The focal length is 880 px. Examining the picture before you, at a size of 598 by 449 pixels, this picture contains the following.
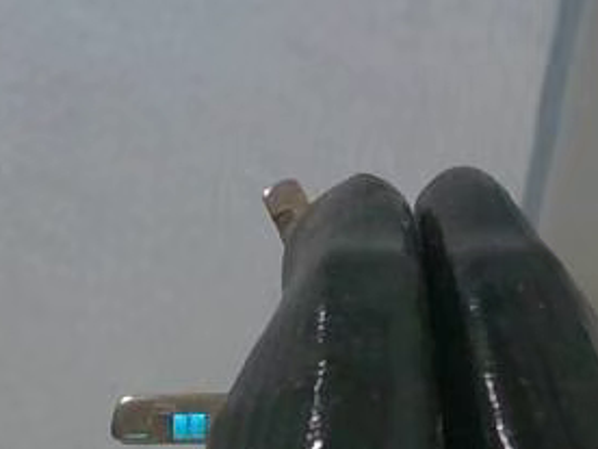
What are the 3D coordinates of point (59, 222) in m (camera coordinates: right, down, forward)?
(-0.068, -0.001, 0.256)

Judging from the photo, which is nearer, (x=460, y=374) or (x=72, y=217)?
(x=460, y=374)

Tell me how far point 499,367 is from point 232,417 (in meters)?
0.02

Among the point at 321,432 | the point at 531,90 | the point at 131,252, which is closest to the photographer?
the point at 321,432

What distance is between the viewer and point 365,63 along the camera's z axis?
18.1cm

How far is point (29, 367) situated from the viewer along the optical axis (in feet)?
0.87

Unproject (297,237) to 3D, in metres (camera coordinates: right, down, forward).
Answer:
(0.000, 0.001, 0.092)

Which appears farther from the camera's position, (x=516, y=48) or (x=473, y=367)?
(x=516, y=48)

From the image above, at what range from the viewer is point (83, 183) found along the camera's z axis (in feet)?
0.81

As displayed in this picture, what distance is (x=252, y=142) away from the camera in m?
0.20

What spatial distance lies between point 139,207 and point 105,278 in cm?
2.4

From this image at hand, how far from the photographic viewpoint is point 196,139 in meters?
0.22

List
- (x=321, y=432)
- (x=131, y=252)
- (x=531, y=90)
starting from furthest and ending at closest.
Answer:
(x=131, y=252)
(x=531, y=90)
(x=321, y=432)

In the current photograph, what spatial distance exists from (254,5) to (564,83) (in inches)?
3.30

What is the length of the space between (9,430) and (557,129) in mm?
196

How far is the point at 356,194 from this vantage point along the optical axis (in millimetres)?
91

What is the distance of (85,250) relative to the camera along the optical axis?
246 millimetres

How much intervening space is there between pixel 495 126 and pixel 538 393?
102 millimetres

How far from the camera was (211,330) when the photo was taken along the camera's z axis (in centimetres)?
21.0

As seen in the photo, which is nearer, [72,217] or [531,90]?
[531,90]

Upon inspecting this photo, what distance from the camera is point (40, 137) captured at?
0.27m

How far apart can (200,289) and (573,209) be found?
0.10m

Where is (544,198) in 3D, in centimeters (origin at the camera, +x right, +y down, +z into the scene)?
(4.3, -0.5, 15.0)
